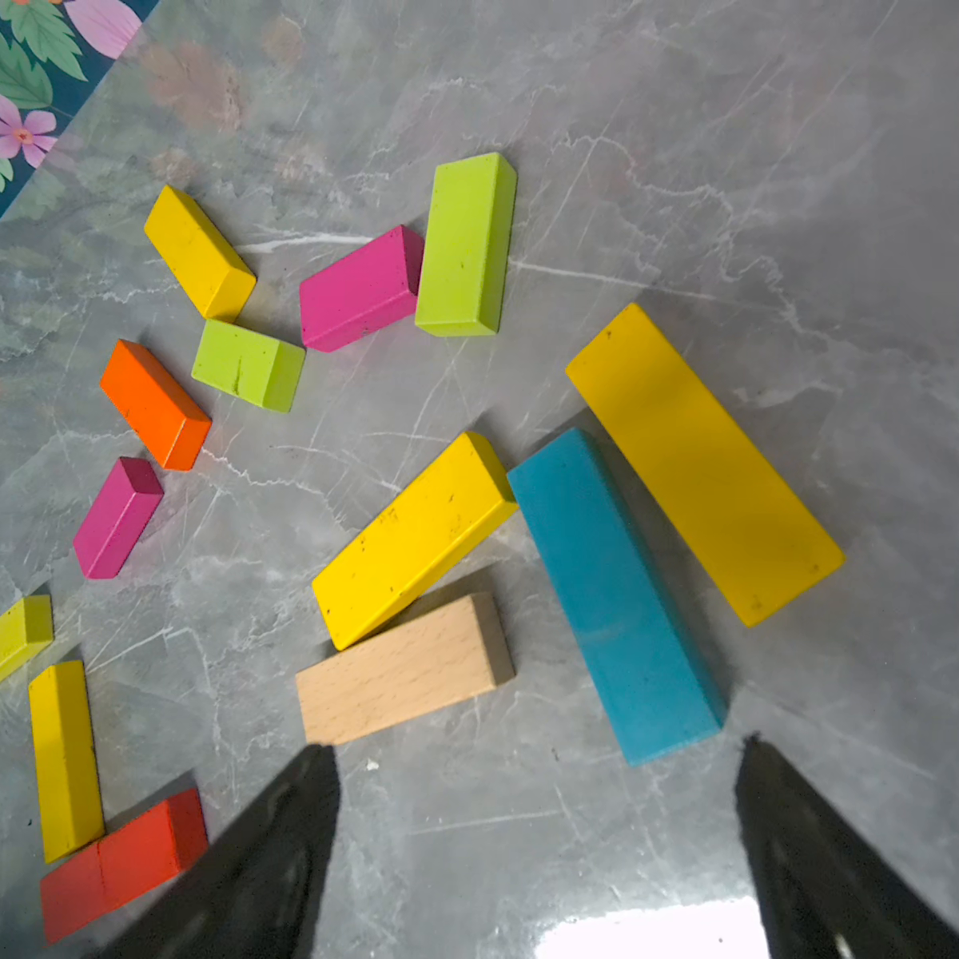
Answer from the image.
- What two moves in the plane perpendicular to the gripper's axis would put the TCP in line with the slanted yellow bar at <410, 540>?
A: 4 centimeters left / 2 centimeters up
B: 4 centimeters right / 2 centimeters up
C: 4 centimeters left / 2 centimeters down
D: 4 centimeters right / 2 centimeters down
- C
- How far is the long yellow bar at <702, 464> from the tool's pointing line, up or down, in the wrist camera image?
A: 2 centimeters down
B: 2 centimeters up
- B
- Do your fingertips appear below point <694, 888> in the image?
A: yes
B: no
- B
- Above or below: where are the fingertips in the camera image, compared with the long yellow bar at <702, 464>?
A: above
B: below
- B
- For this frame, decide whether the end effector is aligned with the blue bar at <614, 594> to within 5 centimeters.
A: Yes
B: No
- A
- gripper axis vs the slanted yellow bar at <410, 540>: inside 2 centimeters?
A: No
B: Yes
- A
